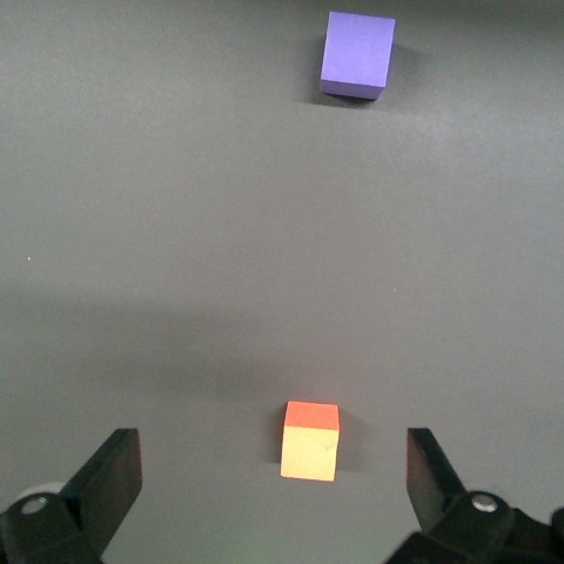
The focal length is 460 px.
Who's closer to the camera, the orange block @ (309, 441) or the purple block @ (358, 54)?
purple block

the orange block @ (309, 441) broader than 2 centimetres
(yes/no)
Yes.

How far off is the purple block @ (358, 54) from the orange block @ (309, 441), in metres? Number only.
0.392

